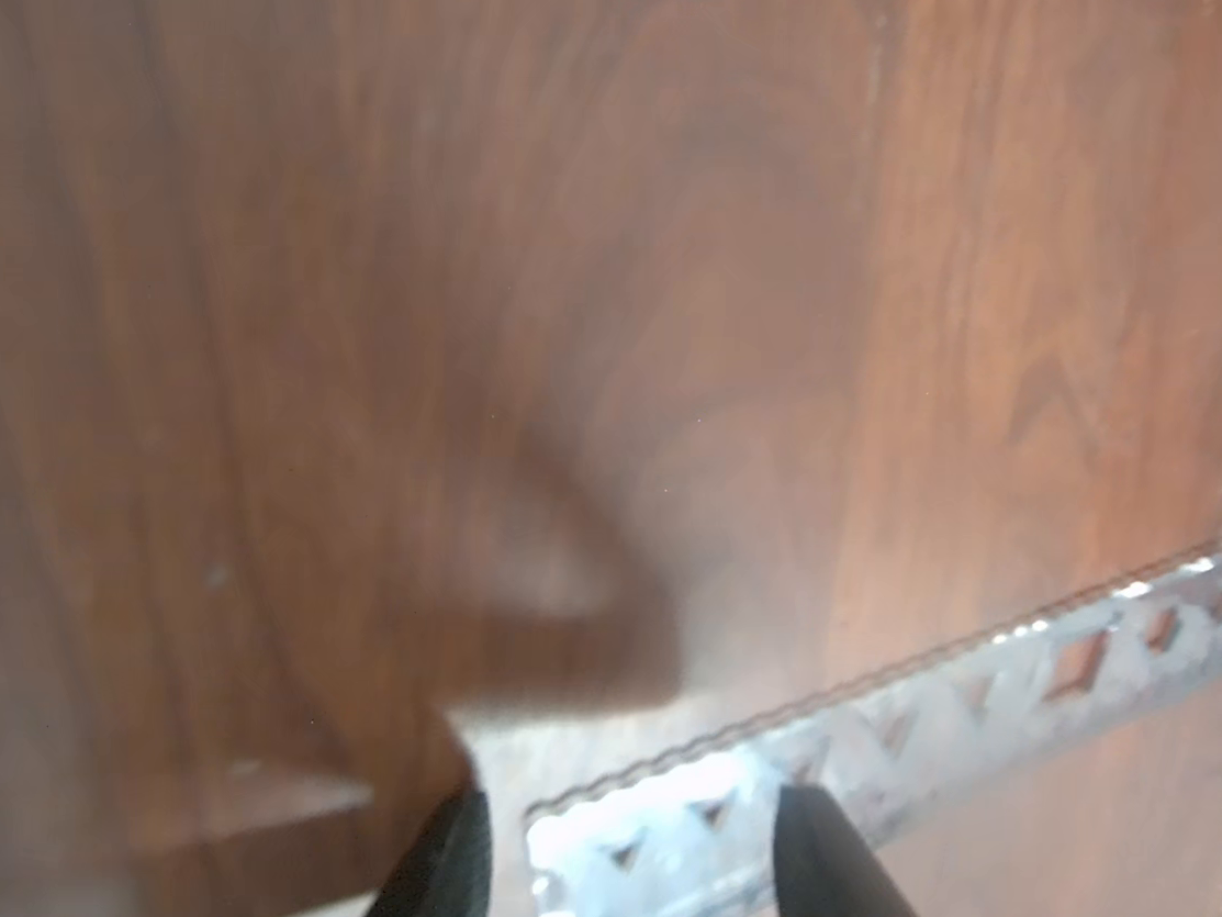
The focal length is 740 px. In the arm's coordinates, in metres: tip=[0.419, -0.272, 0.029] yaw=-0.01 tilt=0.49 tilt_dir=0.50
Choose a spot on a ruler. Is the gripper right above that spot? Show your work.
Ruler: at (651, 847)
Spot straight below the gripper: (610, 746)
Gap right in the image ≈ 0.006 m
Gap up in the image ≈ -0.017 m
Image right, in the arm's axes = (cos(yaw), sin(yaw)) = (cos(-0.01), sin(-0.01)) = (1.000, -0.010)
Image up, in the arm's axes = (-sin(yaw), cos(yaw)) = (0.010, 1.000)
Move = gap right * image right + gap up * image up = 0.006 * (1.000, -0.010) + (-0.017) * (0.010, 1.000) = (0.006, -0.017) m
Target = tip + move = (0.419, -0.272) + (0.006, -0.017) = (0.425, -0.289) m
Distance to move = sqrt(0.006^2 + (-0.017)^2) = 0.018 m
Lined up (within 0.02 m)? 0.018 < 0.02, so yes
